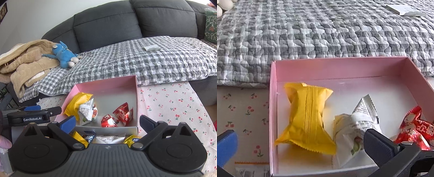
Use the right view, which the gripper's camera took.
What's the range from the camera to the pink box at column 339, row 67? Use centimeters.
35.5

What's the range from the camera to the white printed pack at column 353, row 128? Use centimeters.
22.8

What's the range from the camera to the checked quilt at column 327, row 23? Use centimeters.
42.3

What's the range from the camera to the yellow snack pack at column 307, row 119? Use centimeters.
24.2

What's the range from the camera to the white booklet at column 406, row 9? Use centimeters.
51.3

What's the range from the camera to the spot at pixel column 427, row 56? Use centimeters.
40.6

